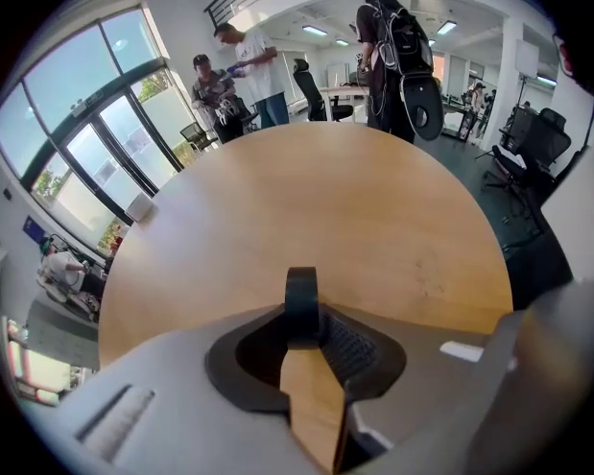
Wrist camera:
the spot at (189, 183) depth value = 36 cm.
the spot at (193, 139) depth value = 226 cm.
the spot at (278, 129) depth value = 43 cm.
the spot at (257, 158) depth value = 32 cm.
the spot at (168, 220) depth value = 29 cm.
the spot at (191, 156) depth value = 257 cm.
